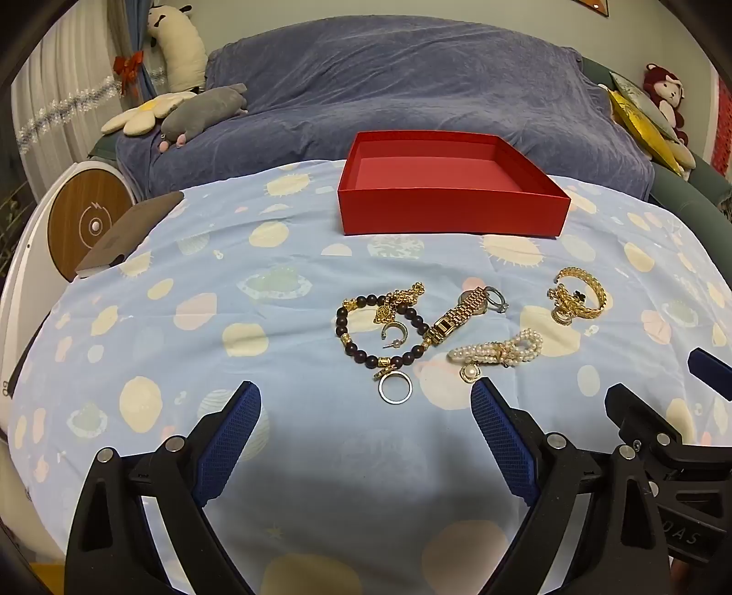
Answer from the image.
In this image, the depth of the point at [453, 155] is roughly 41.1cm.
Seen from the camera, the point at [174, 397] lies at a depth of 16.3cm.
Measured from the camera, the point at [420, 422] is 15.0cm away.
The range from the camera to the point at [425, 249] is 25.2cm.
